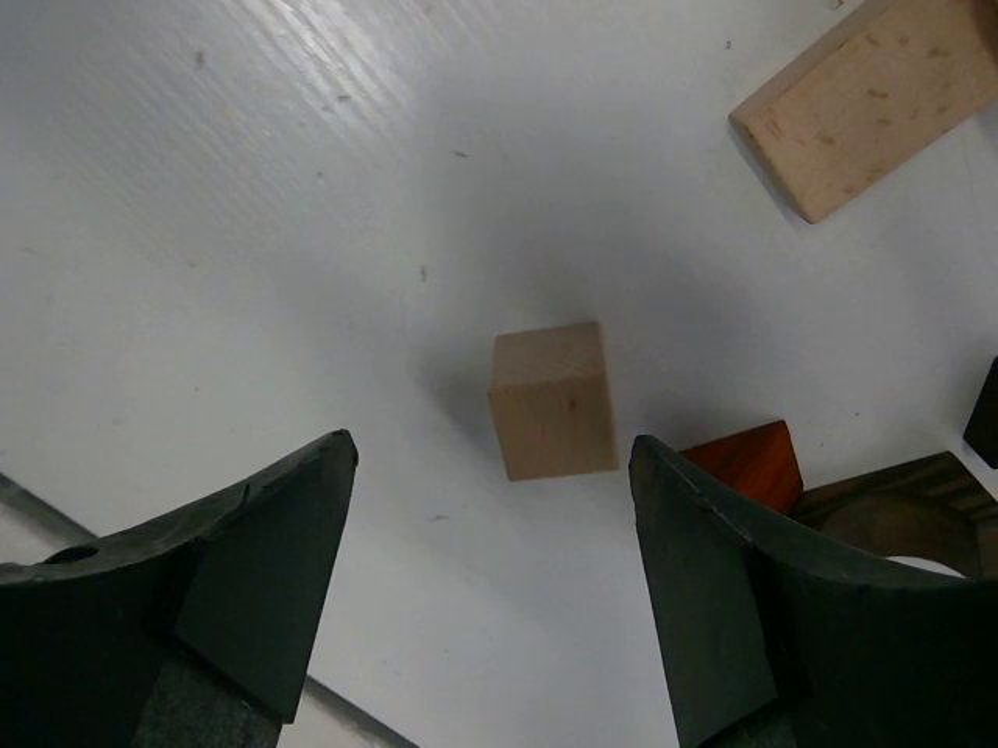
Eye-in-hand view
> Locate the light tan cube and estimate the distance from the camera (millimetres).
<552, 401>, 149 millimetres
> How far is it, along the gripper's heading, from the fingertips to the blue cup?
can't see any blue cup
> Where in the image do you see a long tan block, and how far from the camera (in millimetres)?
<866, 103>, 125 millimetres
